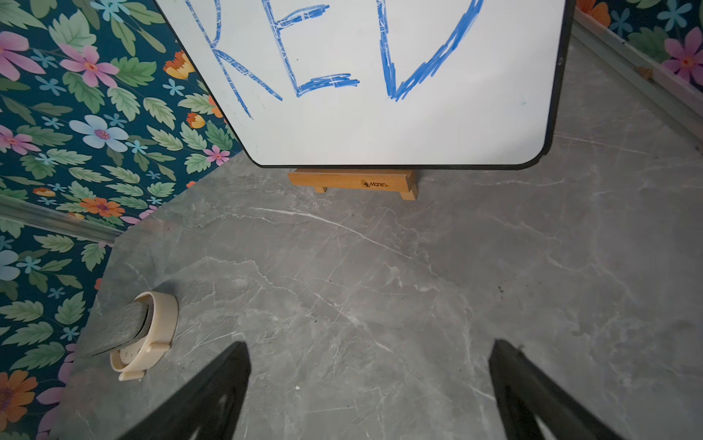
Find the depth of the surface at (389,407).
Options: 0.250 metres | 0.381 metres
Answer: 0.250 metres
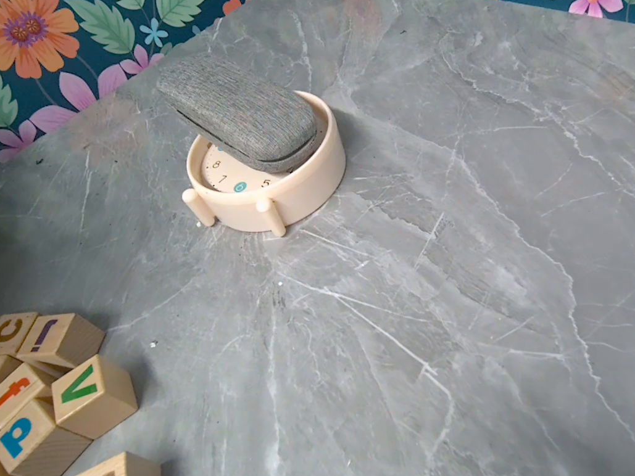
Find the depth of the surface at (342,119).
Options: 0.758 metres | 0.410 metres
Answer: 0.410 metres
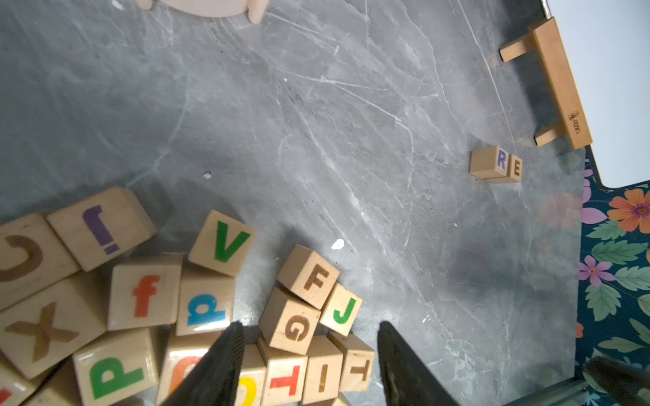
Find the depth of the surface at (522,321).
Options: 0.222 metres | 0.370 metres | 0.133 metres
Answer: 0.370 metres
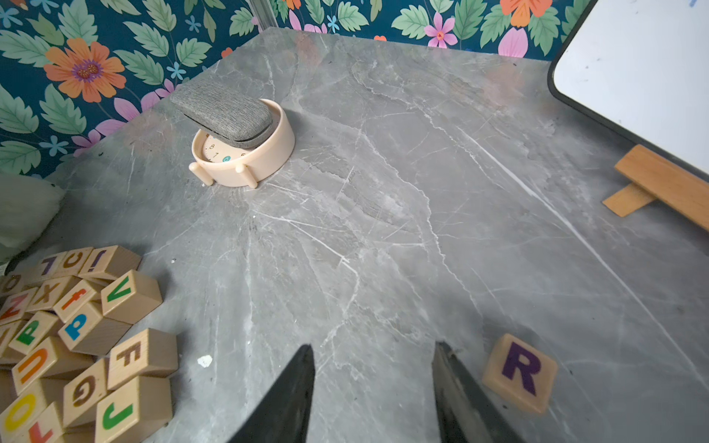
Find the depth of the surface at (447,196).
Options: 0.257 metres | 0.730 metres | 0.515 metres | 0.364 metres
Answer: 0.257 metres
